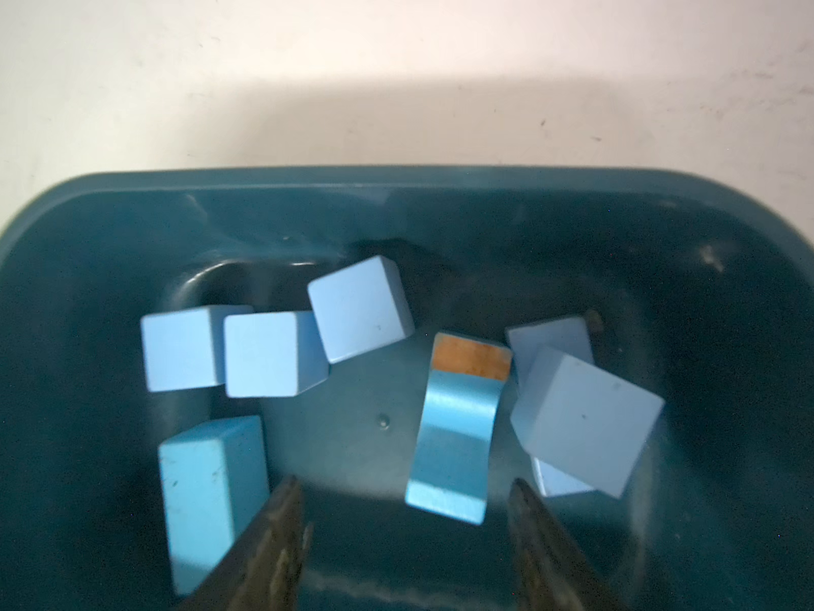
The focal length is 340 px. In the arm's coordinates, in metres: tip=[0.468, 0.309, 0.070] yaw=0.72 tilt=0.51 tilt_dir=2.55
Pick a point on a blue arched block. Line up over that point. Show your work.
Blue arched block: at (458, 423)
Going straight down, the gripper lands at: (421, 456)
Offset right in the image: about 0.013 m
Offset up in the image: about 0.011 m
Image right, in the arm's axes = (cos(yaw), sin(yaw)) = (cos(0.72), sin(0.72)) = (0.752, 0.659)
Image up, in the arm's axes = (-sin(yaw), cos(yaw)) = (-0.659, 0.752)
Move = offset right * image right + offset up * image up = 0.013 * (0.752, 0.659) + 0.011 * (-0.659, 0.752) = (0.003, 0.017) m
Target = tip + move = (0.468, 0.309) + (0.003, 0.017) = (0.471, 0.326) m
Length of the move = sqrt(0.003^2 + 0.017^2) = 0.017 m
Lined up before moving (within 0.02 m)? 0.017 < 0.02, so yes
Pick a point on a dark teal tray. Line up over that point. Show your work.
Dark teal tray: at (394, 179)
Going straight down, the gripper lands at: (421, 456)
Offset right in the image: about -0.003 m
Offset up in the image: about 0.080 m
Image right, in the arm's axes = (cos(yaw), sin(yaw)) = (cos(0.72), sin(0.72)) = (0.752, 0.659)
Image up, in the arm's axes = (-sin(yaw), cos(yaw)) = (-0.659, 0.752)
Move = offset right * image right + offset up * image up = -0.003 * (0.752, 0.659) + 0.080 * (-0.659, 0.752) = (-0.055, 0.058) m
Target = tip + move = (0.468, 0.309) + (-0.055, 0.058) = (0.413, 0.367) m
Length of the move = sqrt((-0.055)^2 + 0.058^2) = 0.080 m
Lined up before moving (within 0.02 m)? 0.080 >= 0.02, so no
